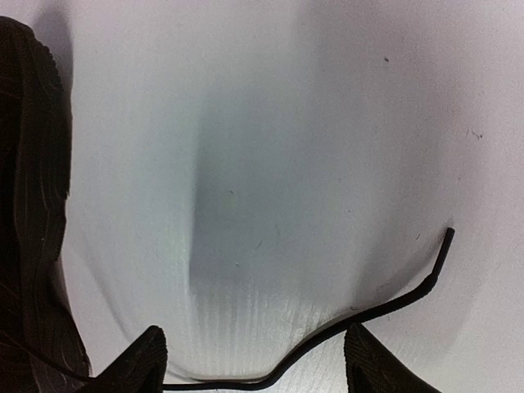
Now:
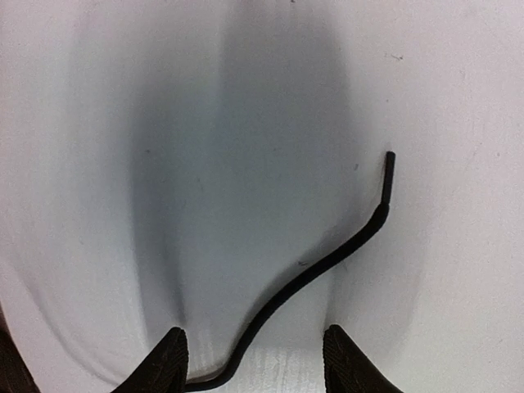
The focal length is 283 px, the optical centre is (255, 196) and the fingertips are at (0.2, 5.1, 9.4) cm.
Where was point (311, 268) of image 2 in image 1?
[360, 314]
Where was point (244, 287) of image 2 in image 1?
[301, 318]
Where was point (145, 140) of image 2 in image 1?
[228, 181]
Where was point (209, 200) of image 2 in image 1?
[283, 244]
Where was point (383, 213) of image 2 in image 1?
[431, 283]
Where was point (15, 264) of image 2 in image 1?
[84, 257]
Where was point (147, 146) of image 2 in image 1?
[230, 187]
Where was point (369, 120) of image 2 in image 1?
[439, 196]
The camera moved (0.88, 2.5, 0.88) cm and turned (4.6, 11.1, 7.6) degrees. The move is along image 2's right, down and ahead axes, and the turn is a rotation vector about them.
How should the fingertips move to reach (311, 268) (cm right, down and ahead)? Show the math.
Same point in image 1: (360, 314)
Lens distortion: too large to triangulate
Depth by eye ≈ 9.4 cm
Right of the camera = (x - centre x) * depth / focal length = (311 - 255) * 9.4 / 283 = 1.9 cm
Down from the camera = (y - centre y) * depth / focal length = (268 - 196) * 9.4 / 283 = 2.4 cm
Offset = (right, down, depth) - fingertips = (1.9, 2.4, 9.4) - (0.2, 5.1, 9.4) = (1.7, -2.7, 0.0) cm
Would the fingertips close on that exact spot? no
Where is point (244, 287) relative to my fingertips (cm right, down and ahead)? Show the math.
Same point in image 1: (301, 318)
Lens distortion: too large to triangulate
Depth by eye ≈ 9.7 cm
Right of the camera = (x - centre x) * depth / focal length = (244 - 255) * 9.7 / 283 = -0.4 cm
Down from the camera = (y - centre y) * depth / focal length = (287 - 196) * 9.7 / 283 = 3.1 cm
Offset = (right, down, depth) - fingertips = (-0.4, 3.1, 9.7) - (0.2, 5.1, 9.4) = (-0.6, -2.0, 0.3) cm
Would the fingertips close on that exact spot? maybe
